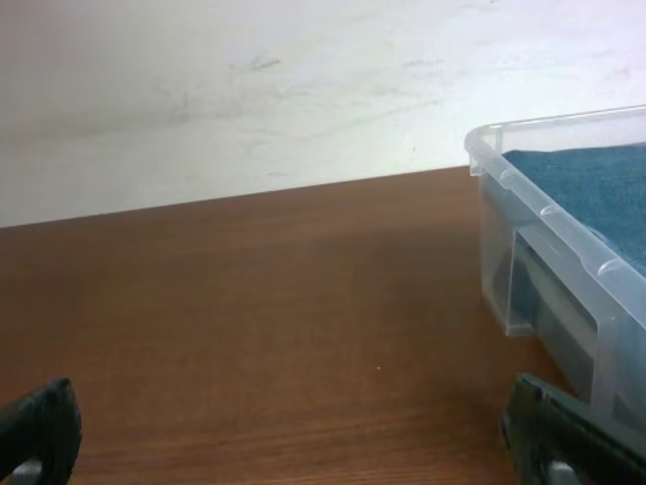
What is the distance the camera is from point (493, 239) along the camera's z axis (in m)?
0.344

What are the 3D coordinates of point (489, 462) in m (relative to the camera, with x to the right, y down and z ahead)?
(0.095, 0.126, 0.256)

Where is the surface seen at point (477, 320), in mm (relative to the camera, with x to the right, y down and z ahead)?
(123, 62, 360)

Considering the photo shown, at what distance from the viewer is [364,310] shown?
384mm

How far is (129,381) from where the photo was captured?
33.9 centimetres

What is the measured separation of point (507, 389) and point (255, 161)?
432mm

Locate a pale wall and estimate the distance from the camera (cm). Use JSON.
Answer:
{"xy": [201, 94], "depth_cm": 56.0}

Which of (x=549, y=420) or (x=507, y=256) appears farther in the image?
(x=507, y=256)

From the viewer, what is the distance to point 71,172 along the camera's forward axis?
0.602 m

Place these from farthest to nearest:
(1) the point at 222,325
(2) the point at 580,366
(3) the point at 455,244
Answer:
(3) the point at 455,244, (1) the point at 222,325, (2) the point at 580,366

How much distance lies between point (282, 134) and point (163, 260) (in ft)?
0.758

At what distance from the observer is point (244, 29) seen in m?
0.525

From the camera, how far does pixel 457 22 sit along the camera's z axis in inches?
21.06

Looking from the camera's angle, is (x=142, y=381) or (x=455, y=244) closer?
(x=142, y=381)

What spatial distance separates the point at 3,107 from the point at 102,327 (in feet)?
1.221

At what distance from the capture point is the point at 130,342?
0.380m

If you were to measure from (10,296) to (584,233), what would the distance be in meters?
0.541

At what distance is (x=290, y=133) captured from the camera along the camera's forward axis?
0.591 meters
